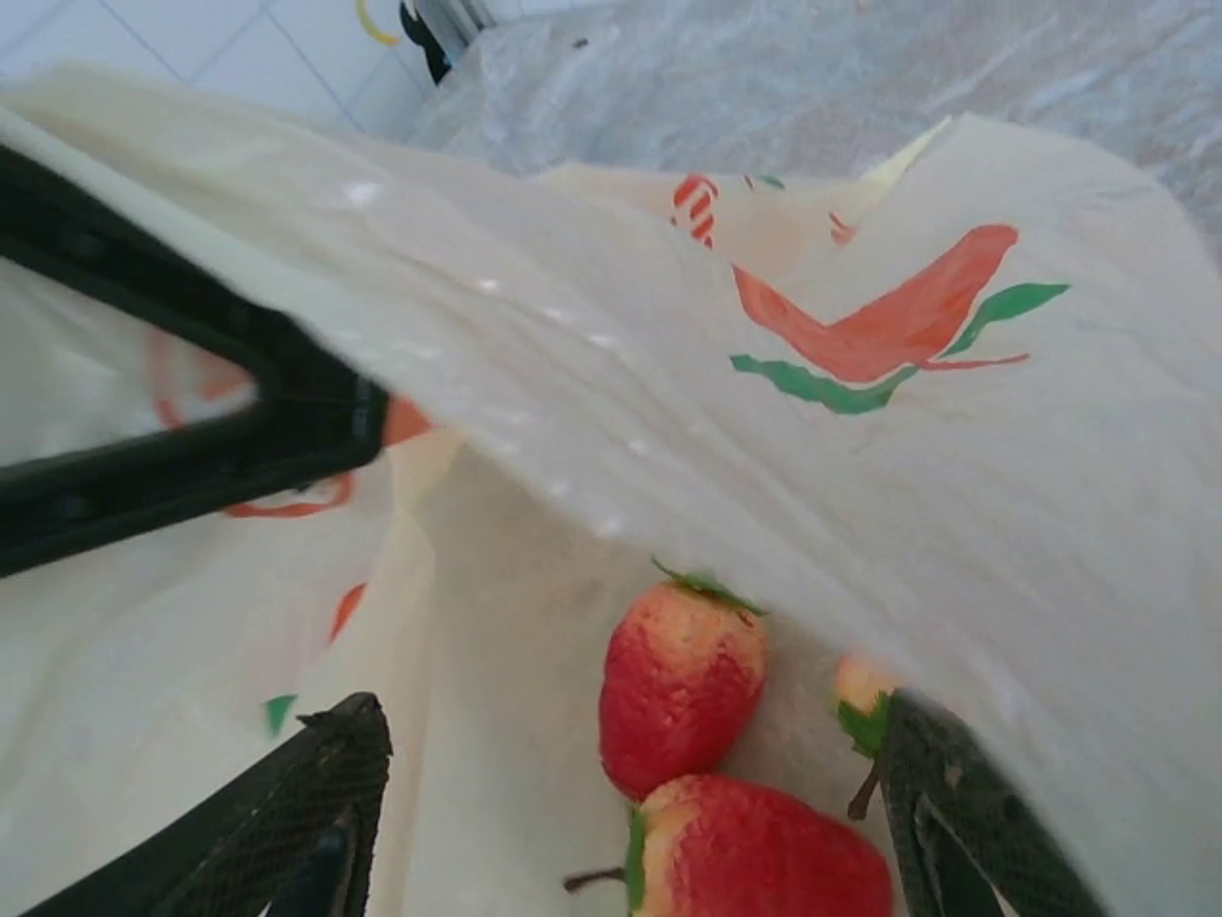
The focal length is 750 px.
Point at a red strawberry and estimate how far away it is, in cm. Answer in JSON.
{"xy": [690, 648], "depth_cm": 23.3}
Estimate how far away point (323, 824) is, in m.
0.08
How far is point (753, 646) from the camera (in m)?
0.24
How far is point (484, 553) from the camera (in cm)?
34.2
